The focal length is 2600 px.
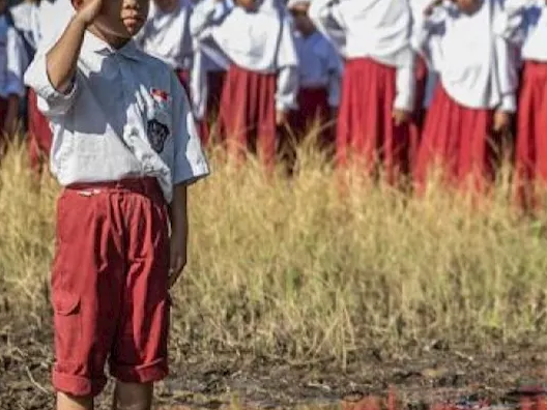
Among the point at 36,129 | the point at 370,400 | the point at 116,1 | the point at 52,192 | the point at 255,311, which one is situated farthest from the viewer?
the point at 36,129

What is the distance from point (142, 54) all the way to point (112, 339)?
2.70 ft

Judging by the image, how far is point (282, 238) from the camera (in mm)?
11842

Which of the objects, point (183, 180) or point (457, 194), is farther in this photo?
point (457, 194)

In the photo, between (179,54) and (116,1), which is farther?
(179,54)

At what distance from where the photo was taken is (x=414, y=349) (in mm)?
9916

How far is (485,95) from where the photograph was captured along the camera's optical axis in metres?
15.2

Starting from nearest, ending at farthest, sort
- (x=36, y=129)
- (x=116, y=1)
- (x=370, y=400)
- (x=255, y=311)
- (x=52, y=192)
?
(x=116, y=1)
(x=370, y=400)
(x=255, y=311)
(x=52, y=192)
(x=36, y=129)

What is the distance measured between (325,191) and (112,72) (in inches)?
233

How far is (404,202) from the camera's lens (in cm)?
1341

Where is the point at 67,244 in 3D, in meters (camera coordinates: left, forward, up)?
(0.58, 7.35, -0.11)

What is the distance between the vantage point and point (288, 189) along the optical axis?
13118 millimetres

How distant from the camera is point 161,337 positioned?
7.40 metres

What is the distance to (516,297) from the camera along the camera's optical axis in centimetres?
1109

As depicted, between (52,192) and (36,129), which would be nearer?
(52,192)

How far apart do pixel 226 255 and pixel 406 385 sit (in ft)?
7.97

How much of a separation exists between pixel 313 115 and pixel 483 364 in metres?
9.71

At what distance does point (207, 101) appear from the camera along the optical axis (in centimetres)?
1797

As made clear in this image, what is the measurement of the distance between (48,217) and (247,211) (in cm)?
93

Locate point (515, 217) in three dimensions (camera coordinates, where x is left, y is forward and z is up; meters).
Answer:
(-1.24, 13.30, -0.07)

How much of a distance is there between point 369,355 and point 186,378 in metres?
0.80

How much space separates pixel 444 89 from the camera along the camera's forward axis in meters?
15.5

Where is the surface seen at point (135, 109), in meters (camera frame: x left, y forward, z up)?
(0.39, 7.37, 0.27)
